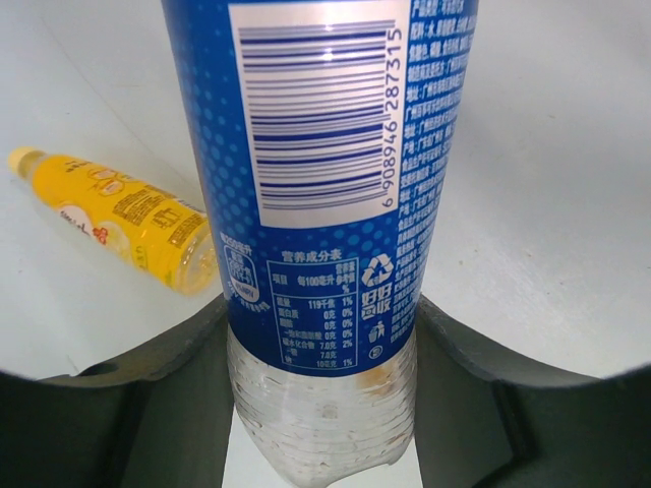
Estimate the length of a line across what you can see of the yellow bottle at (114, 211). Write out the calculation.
Real size ≈ 6.1 cm
Opposite edges: (97, 241), (134, 179)
Size in the image = √((134 − 97)² + (241 − 179)²) = 72 px
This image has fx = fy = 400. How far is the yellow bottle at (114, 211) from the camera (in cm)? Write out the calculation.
Depth = focal length × real size / size in the image = 400 × 6.1 / 72 = 33.9 cm
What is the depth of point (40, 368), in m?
0.389
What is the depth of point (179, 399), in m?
0.077
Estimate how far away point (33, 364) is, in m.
0.391
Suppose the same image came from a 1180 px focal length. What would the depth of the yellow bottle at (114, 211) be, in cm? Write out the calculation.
Depth = focal length × real size / size in the image = 1180 × 6.1 / 72 = 100.0 cm
